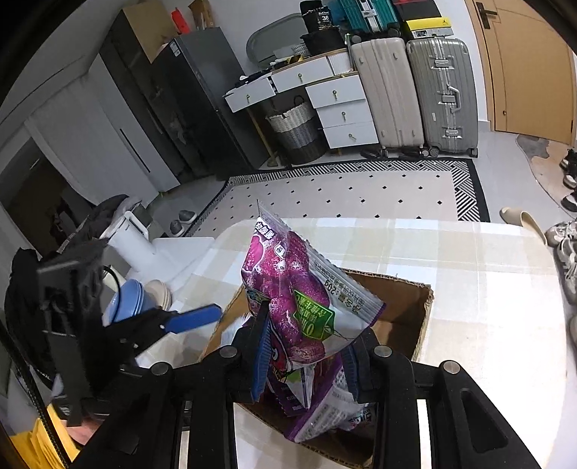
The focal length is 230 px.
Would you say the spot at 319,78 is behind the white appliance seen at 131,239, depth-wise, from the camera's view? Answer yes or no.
yes
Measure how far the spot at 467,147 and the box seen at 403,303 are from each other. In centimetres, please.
about 152.0 centimetres
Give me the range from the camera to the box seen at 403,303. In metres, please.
about 0.207 metres
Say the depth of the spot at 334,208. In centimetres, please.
about 137.6 centimetres
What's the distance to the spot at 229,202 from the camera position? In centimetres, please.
about 198.0 centimetres
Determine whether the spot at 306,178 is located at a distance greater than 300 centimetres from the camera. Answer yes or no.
no
